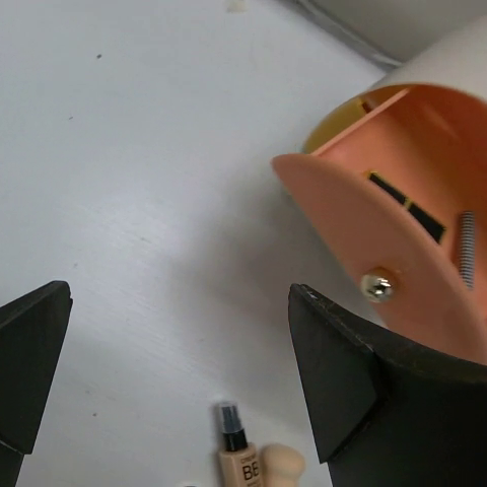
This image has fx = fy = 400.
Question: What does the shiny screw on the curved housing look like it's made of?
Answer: It looks like it's made of metal.

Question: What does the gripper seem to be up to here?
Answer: Its open fingers are over a pale surface with small items near the bottom, perhaps about to pick something up, but the exact task isn't clear.

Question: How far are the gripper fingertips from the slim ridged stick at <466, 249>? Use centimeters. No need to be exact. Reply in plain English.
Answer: I estimate 27 cm.

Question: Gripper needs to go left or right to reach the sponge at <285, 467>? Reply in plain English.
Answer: That's right.

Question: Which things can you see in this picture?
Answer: black gripper fingers, orange housing with a screw, small BB bottle, beige rounded object, pale surface

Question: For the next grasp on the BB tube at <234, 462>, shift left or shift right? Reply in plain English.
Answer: The answer is right.

